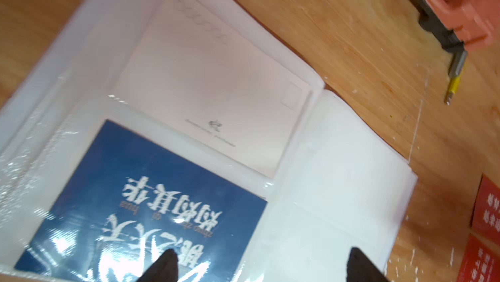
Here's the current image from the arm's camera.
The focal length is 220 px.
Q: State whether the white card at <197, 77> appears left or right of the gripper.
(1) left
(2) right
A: (1)
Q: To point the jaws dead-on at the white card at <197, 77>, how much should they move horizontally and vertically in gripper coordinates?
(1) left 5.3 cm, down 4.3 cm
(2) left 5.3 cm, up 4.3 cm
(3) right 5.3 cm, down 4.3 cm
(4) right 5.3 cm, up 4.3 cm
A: (2)
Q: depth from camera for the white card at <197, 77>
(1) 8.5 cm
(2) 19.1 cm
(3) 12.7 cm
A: (2)
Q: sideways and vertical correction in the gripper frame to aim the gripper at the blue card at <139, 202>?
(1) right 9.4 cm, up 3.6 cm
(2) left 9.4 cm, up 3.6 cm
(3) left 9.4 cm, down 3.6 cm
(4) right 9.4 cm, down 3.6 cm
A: (3)
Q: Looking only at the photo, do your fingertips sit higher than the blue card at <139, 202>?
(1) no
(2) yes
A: (1)
